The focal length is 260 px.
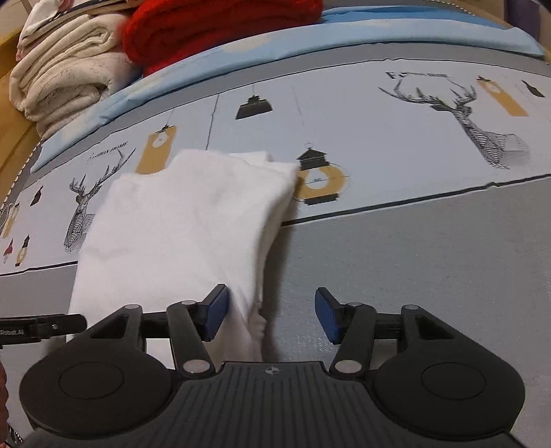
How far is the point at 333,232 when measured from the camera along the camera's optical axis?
22.7cm

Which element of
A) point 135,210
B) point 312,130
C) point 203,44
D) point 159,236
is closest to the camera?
point 159,236

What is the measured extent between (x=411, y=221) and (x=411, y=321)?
16.2 cm

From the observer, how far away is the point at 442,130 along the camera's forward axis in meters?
0.258

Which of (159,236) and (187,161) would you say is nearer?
(159,236)

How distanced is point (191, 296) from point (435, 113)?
36.3cm

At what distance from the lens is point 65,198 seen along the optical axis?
1.323 feet

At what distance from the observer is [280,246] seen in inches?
9.15

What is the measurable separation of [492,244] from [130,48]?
898mm

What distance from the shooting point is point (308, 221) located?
9.42 inches

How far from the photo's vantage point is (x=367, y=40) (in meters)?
0.427

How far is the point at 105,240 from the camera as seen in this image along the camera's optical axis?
22.5 centimetres

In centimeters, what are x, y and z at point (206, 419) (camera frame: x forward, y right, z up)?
(4.0, -1.3, -3.7)

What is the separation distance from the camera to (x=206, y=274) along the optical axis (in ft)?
0.532

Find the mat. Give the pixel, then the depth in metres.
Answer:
(413, 261), 0.193 metres

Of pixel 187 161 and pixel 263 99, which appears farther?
pixel 263 99

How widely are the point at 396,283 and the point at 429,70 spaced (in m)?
0.412

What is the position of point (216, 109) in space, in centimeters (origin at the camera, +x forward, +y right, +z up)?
(39.6, -9.6, 20.5)

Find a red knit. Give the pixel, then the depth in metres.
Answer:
(214, 27), 0.530 metres
